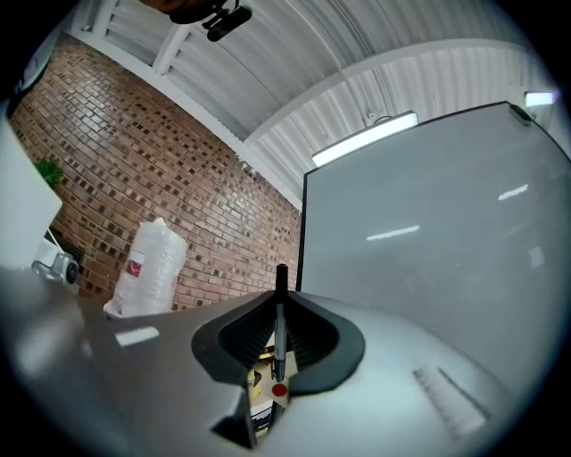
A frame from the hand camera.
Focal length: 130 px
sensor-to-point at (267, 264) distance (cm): 134
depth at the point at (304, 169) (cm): 198
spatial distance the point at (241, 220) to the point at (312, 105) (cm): 147
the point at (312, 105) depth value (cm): 118
